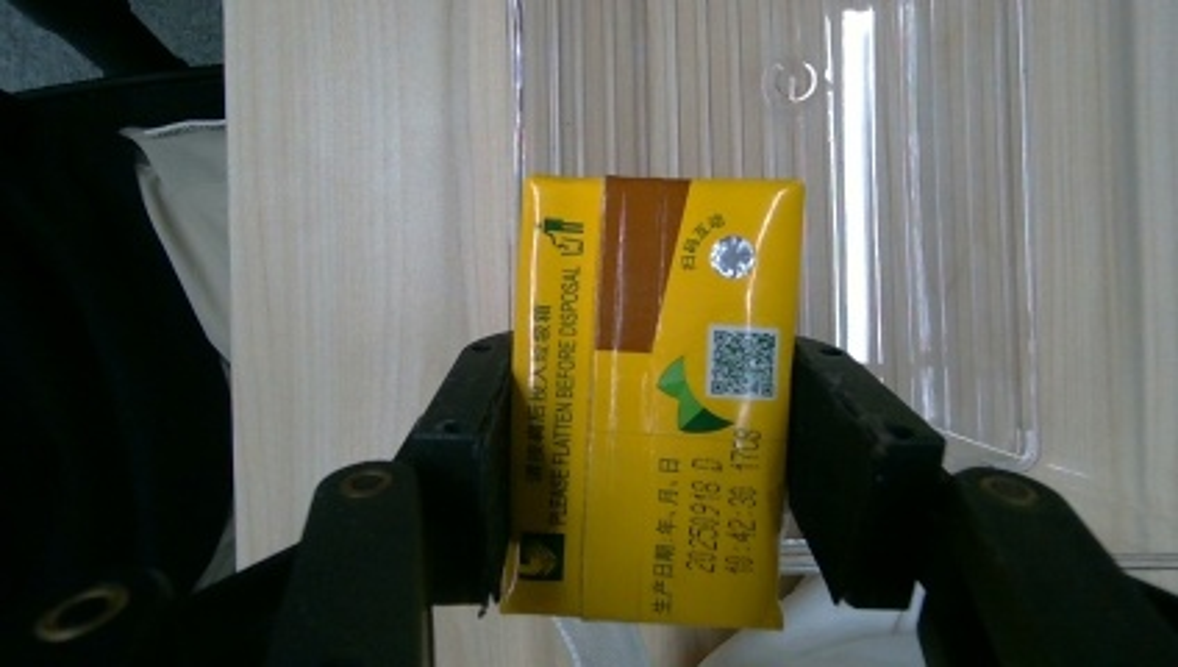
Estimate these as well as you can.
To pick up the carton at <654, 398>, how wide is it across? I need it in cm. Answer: I'd put it at 3.2 cm.
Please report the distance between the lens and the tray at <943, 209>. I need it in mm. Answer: I'd estimate 193 mm.
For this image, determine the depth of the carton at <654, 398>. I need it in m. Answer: Close to 0.069 m.
